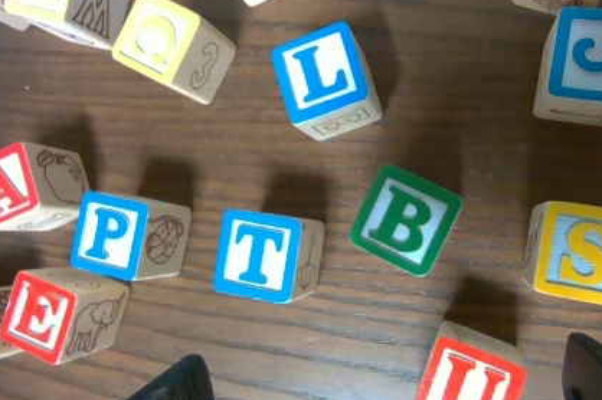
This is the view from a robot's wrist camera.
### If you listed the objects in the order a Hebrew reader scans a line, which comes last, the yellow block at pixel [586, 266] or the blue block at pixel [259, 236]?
The blue block

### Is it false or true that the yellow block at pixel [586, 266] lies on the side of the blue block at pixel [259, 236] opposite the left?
True

